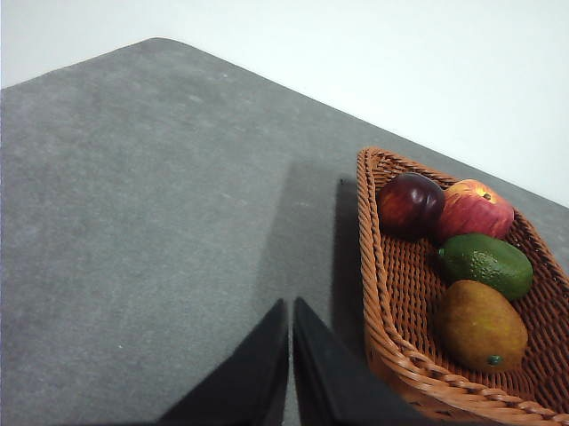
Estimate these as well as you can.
Along the gripper's forward direction, how far do the fingertips have left to the golden fruit at (480, 326) (millimetres)?
120 mm
Relative to where the hand is now, is the wicker basket at (378, 294) left or right?
right
what's the side-to-side gap from the fingers to the golden fruit at (480, 326)
In millimetres, please.
right: 124 mm
